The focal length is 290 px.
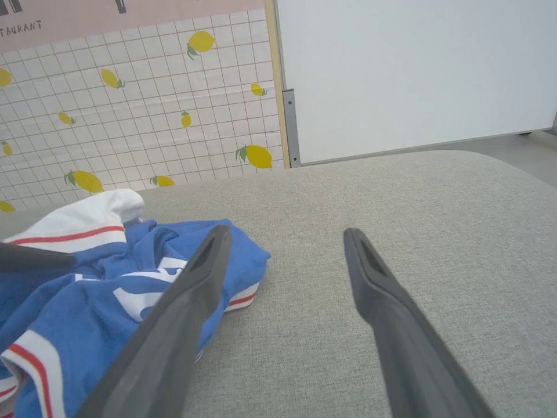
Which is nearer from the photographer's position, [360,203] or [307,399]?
[307,399]

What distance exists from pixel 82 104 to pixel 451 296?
36.81 inches

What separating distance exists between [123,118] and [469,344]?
2.935 ft

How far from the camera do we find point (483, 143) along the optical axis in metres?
1.122

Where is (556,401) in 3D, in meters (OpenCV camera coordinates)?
(0.155, 0.108, 0.151)

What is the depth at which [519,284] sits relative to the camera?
0.219m

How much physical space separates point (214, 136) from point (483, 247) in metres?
0.732

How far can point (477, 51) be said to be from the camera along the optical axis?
90.9cm

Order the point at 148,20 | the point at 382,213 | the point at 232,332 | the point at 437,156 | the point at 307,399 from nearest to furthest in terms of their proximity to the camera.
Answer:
the point at 307,399
the point at 232,332
the point at 382,213
the point at 437,156
the point at 148,20

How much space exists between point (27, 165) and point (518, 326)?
1.155 meters

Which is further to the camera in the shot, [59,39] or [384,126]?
[384,126]

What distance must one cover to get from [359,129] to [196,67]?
1.918 ft

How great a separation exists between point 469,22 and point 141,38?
3.159 feet

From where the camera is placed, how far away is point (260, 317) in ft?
0.688

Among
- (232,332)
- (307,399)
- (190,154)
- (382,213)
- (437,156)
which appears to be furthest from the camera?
(190,154)

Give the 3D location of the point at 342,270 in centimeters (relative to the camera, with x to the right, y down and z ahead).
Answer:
(5.4, 5.3, 24.1)

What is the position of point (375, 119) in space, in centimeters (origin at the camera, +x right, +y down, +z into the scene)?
(34.2, -31.6, 100.4)

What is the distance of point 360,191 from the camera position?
1.160ft

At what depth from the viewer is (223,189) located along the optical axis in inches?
15.73

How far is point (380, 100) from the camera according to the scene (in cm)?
97.3

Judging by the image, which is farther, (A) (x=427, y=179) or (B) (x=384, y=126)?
(B) (x=384, y=126)

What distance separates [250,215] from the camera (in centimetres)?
33.2

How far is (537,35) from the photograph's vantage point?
89.3cm
